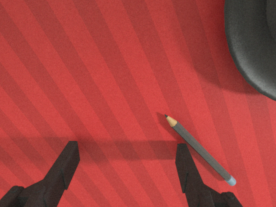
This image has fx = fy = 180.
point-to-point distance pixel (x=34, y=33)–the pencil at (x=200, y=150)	164 millimetres
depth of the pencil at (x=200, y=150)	161 millimetres
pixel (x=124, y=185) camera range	193 millimetres
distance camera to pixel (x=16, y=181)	197 millimetres
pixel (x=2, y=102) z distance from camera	155 millimetres
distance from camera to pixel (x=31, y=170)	188 millimetres
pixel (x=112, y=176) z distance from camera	188 millimetres
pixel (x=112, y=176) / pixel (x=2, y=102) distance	125 millimetres
